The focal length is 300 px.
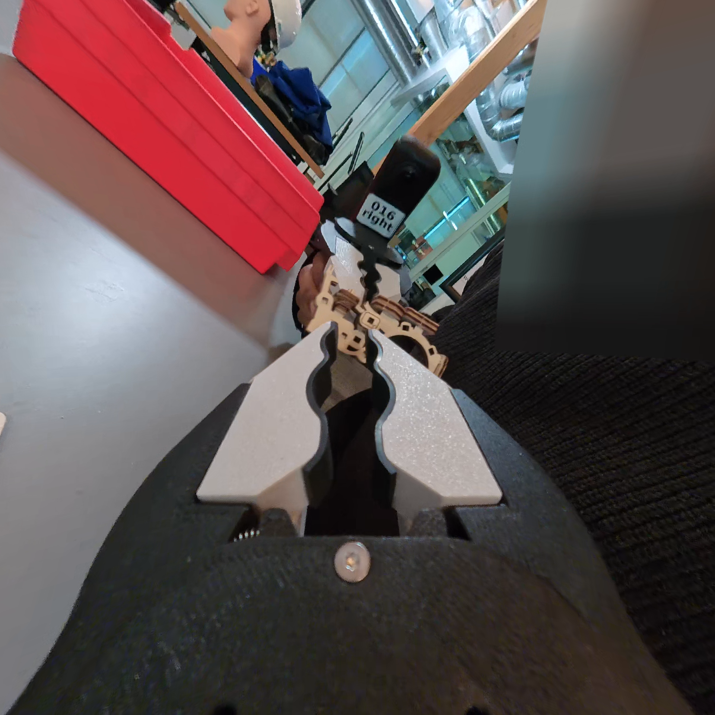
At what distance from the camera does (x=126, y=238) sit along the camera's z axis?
0.226m

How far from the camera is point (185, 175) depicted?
309mm

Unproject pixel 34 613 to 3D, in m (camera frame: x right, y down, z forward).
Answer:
(-0.096, 0.076, 0.089)

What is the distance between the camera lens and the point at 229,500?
63 mm

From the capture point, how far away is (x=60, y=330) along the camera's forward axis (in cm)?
14.7

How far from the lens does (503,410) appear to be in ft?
0.680

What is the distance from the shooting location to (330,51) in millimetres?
4720

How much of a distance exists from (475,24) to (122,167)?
4319 mm

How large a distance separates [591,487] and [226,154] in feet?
1.282

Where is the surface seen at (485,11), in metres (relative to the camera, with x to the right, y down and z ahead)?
(1.207, -3.266, 2.830)

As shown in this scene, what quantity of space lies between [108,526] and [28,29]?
0.403 metres

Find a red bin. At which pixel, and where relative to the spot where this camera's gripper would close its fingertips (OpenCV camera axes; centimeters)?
[174, 135], offset (-17.7, -20.0, 13.6)

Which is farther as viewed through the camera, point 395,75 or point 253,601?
point 395,75

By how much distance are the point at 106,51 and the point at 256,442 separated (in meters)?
0.383

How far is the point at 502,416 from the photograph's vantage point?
0.676ft

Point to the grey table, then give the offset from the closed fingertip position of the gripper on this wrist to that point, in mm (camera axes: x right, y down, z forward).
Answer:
(97,309), offset (-147, -12, 16)

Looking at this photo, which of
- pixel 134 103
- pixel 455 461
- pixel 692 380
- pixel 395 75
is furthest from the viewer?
pixel 395 75

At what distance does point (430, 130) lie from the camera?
244.7 centimetres

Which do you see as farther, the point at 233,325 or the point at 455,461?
the point at 233,325
